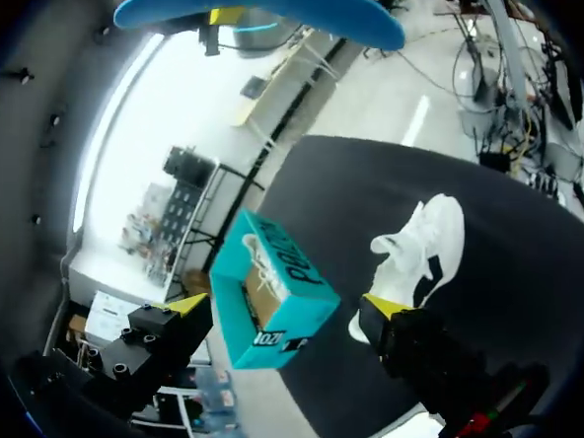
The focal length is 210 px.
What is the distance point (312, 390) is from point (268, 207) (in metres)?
0.70

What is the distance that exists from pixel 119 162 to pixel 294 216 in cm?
301.3

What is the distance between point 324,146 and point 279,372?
0.77 m

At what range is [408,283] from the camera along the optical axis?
0.844 ft

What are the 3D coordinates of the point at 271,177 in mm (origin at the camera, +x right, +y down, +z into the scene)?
(-280, -582, 2845)

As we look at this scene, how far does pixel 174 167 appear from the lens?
2.26m

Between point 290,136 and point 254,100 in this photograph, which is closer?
point 254,100

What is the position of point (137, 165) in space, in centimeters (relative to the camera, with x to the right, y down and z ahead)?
(-221.7, -78.0, 232.6)

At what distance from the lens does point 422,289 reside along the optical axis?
10.27 inches

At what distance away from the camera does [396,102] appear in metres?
1.51

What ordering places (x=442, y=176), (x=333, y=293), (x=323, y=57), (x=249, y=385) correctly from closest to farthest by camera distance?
1. (x=442, y=176)
2. (x=333, y=293)
3. (x=249, y=385)
4. (x=323, y=57)

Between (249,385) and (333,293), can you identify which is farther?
(249,385)

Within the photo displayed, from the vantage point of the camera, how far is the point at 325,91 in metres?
2.61

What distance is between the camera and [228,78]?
237.9 centimetres

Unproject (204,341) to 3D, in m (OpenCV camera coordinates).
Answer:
(-1.322, 1.874, 2.574)

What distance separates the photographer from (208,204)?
304.5 centimetres

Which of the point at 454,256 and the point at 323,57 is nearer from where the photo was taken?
the point at 454,256

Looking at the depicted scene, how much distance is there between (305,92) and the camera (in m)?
3.05

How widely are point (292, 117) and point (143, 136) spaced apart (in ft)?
7.55

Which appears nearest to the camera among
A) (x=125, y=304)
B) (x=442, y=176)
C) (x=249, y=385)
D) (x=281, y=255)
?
(x=442, y=176)

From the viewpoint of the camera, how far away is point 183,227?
2620 millimetres

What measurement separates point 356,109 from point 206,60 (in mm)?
2180

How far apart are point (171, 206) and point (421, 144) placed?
9.253 ft
